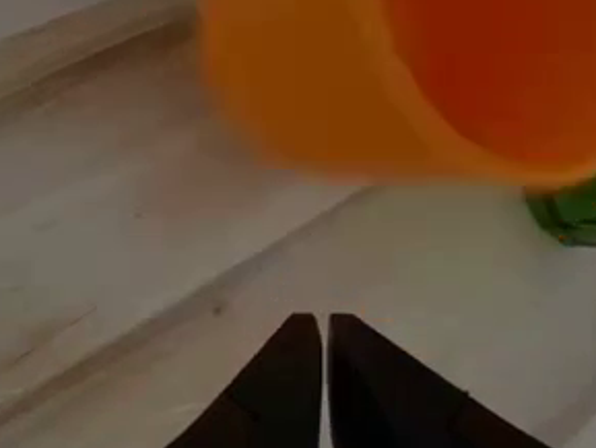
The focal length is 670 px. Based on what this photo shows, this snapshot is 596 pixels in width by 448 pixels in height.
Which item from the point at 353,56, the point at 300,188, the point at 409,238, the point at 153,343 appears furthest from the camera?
the point at 409,238

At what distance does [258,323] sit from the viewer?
0.22 meters

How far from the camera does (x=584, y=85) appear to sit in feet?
0.49

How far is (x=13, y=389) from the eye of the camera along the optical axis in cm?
18.4

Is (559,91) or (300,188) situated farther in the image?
(300,188)

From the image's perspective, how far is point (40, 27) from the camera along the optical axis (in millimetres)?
195

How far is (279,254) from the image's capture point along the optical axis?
22.8 centimetres

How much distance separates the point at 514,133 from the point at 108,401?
136 mm

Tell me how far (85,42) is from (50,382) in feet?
0.34

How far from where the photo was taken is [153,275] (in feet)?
0.68

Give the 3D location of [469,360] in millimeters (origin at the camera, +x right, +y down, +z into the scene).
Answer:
(67, 53, 264)

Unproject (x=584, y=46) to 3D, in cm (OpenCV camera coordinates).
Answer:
(6.4, -4.0, 15.4)

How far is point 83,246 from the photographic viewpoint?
7.73 inches

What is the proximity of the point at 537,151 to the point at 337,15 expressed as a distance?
55mm

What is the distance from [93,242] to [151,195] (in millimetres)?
23

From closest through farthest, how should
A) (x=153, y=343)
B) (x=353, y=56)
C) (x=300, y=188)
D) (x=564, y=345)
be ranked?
(x=353, y=56) < (x=153, y=343) < (x=300, y=188) < (x=564, y=345)

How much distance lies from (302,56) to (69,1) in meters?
0.11

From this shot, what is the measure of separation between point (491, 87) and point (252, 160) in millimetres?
86

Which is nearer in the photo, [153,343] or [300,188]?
[153,343]

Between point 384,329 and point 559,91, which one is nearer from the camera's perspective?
point 559,91

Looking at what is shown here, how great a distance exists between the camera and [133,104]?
0.679 ft

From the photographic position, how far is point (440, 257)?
26.1cm

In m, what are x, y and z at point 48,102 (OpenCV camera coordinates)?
(-0.074, -0.036, 0.194)
